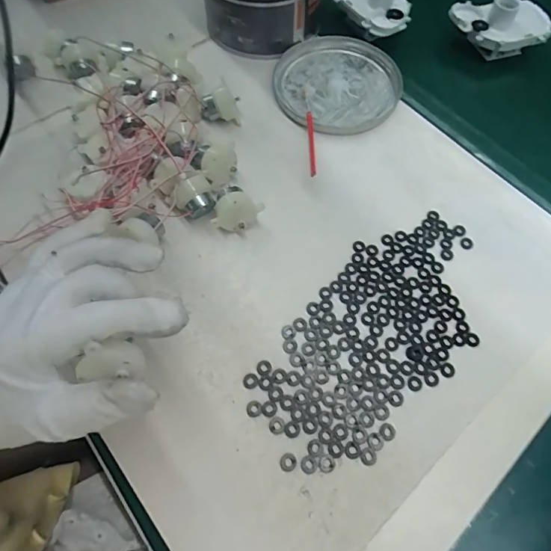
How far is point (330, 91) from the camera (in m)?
0.43
